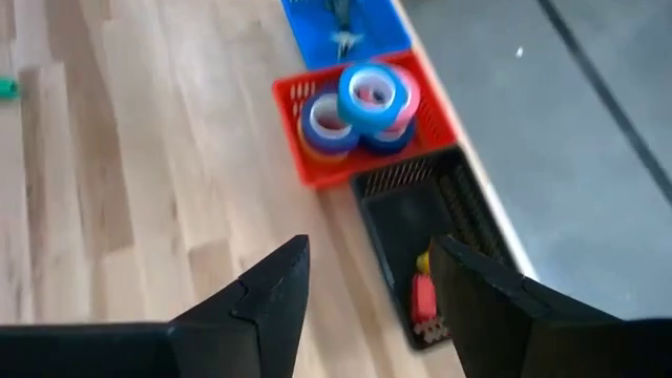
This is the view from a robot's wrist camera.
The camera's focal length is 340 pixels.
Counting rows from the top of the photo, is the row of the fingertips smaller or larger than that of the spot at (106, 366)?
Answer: Smaller.
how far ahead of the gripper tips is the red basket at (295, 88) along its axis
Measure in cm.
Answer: Approx. 25.0 centimeters.
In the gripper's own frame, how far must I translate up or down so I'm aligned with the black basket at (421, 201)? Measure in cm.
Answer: Down 7.9 centimeters.
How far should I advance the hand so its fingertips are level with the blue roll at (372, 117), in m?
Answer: About 0.204 meters.
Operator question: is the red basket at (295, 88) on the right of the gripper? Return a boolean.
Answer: false
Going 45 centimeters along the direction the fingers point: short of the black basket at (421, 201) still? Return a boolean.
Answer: false
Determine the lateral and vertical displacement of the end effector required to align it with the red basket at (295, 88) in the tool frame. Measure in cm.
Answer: Left 5.7 centimeters / up 3.1 centimeters.
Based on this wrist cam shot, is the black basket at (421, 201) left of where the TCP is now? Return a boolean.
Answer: false
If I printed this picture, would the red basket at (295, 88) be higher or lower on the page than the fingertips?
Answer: Higher.
